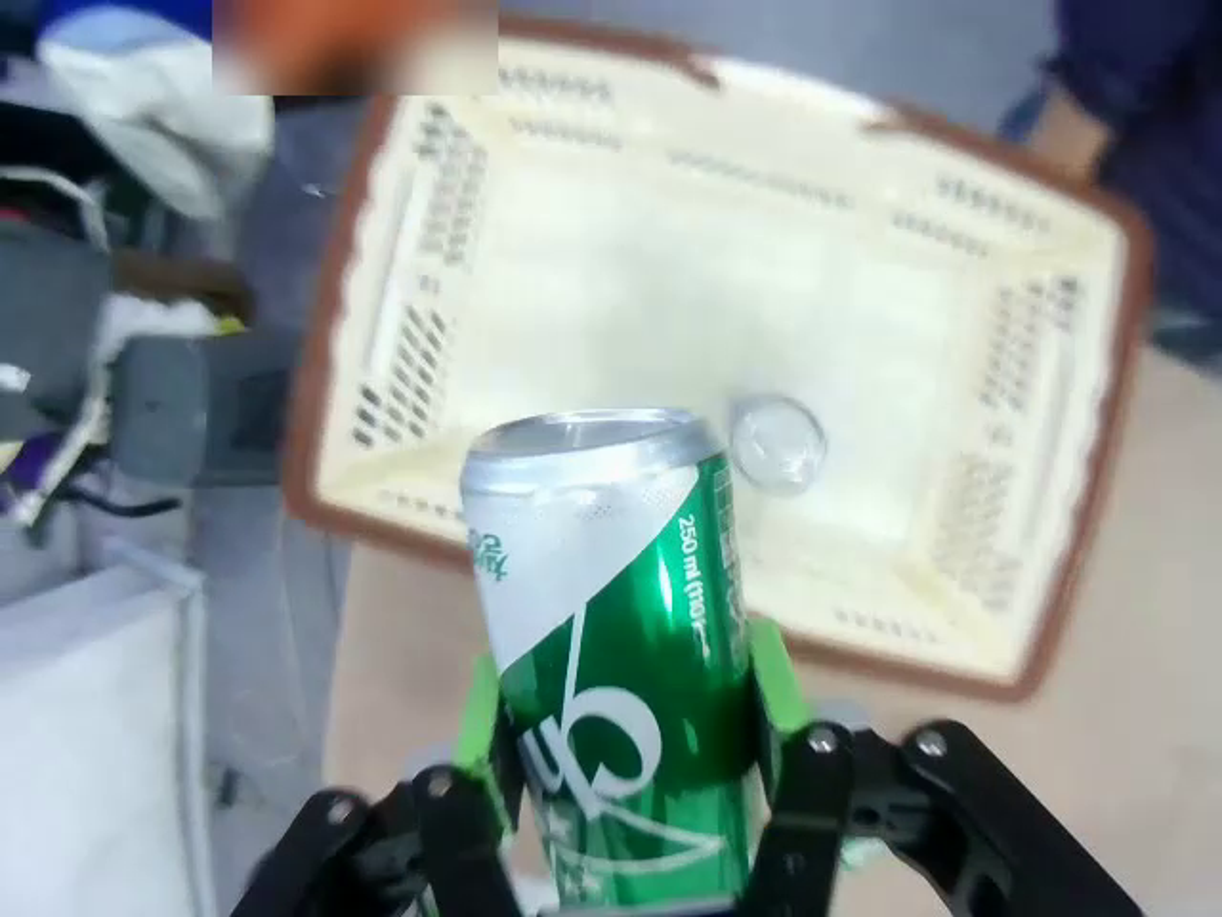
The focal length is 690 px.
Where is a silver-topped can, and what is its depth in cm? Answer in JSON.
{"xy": [627, 660], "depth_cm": 11.5}
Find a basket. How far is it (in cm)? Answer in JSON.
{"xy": [900, 325], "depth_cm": 46.4}
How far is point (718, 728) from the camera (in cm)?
12.0
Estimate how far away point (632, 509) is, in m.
0.112
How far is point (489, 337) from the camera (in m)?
0.484
